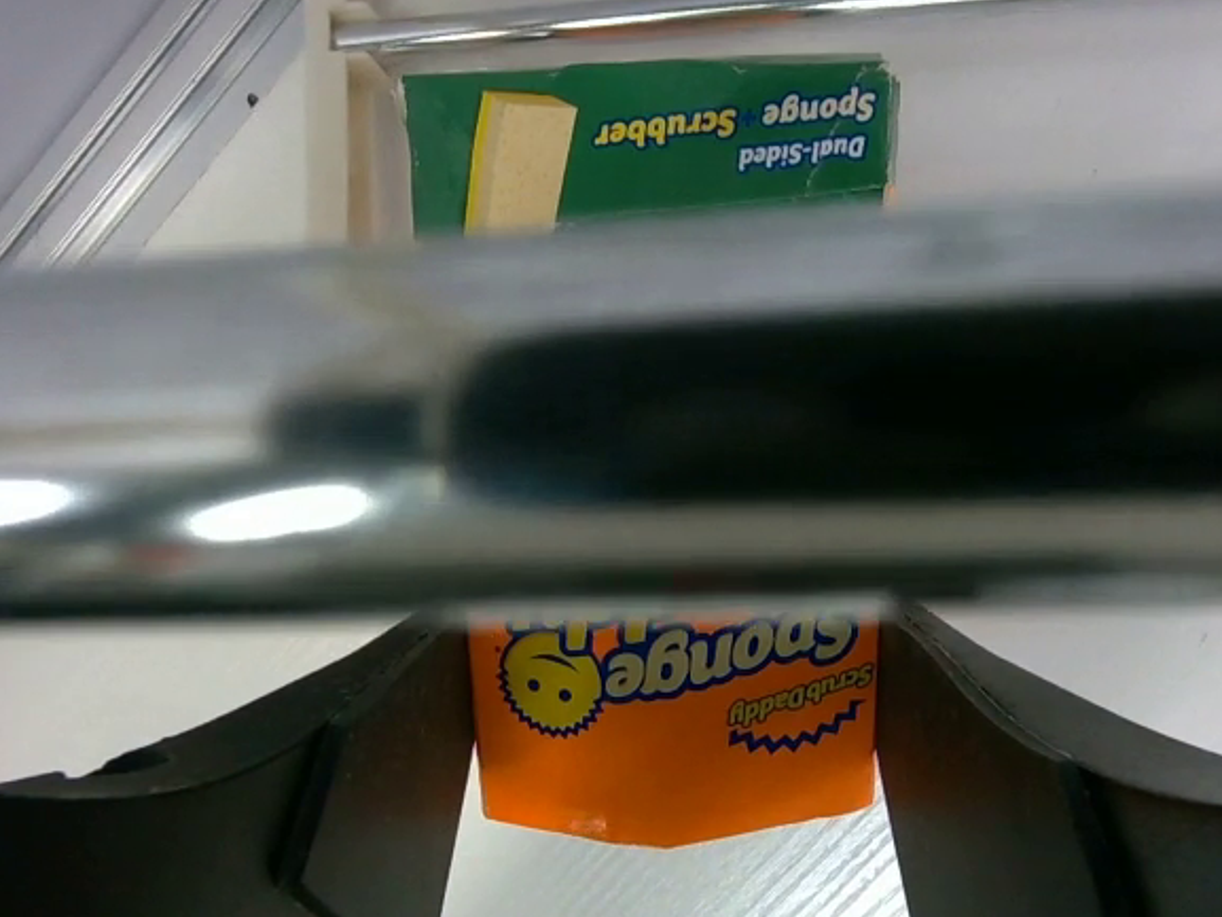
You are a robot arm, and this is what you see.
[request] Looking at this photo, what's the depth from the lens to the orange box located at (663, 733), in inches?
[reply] 5.1 in
